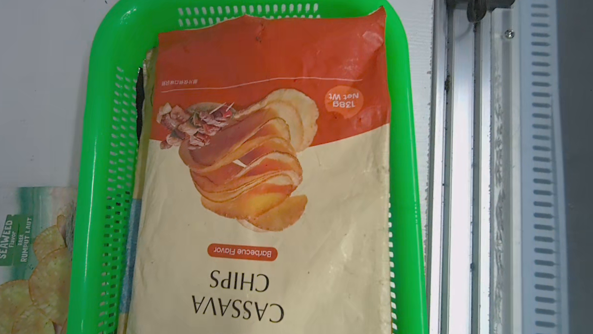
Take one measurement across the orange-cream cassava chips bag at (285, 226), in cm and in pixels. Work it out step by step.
Actual size ≈ 19.8 cm
Edge pixels: (140, 228), (388, 226)
Size in the image = √((388 − 140)² + (228 − 226)²) = 248 px
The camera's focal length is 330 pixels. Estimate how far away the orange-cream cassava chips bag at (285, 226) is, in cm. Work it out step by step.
Distance from the camera = focal length × actual size / size in the image = 330 × 19.8 / 248 = 26.3 cm
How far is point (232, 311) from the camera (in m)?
0.255
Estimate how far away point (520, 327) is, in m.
0.323
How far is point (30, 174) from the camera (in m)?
0.376
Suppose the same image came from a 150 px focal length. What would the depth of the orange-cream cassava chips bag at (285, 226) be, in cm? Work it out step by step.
Distance from the camera = focal length × actual size / size in the image = 150 × 19.8 / 248 = 12.0 cm
